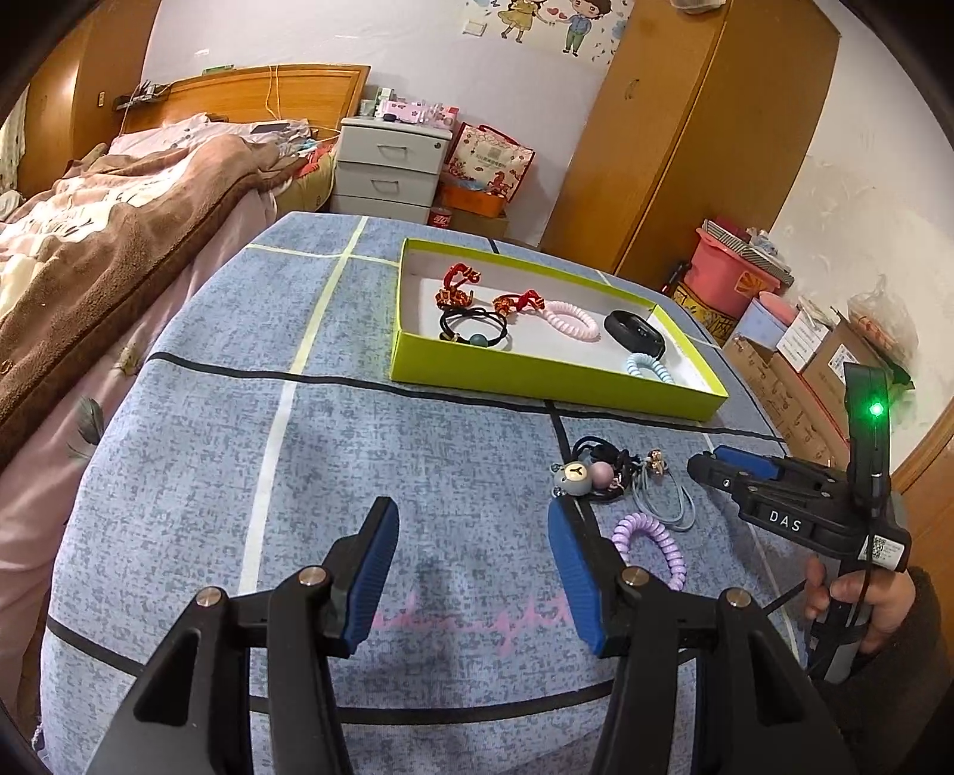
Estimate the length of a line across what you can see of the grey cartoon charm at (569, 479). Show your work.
True size ≈ 1.9 cm
Edges: (554, 481), (590, 477)
Size in pixels = √((590 − 554)² + (481 − 477)²) = 36 px
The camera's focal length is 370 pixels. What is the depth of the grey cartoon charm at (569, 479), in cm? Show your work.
Depth = focal length × true size / size in pixels = 370 × 1.9 / 36 = 19.5 cm
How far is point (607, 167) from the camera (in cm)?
111.3
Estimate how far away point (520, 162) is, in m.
1.344
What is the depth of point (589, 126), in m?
1.256
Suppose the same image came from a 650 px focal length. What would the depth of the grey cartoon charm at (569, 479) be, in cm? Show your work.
Depth = focal length × true size / size in pixels = 650 × 1.9 / 36 = 34.3 cm
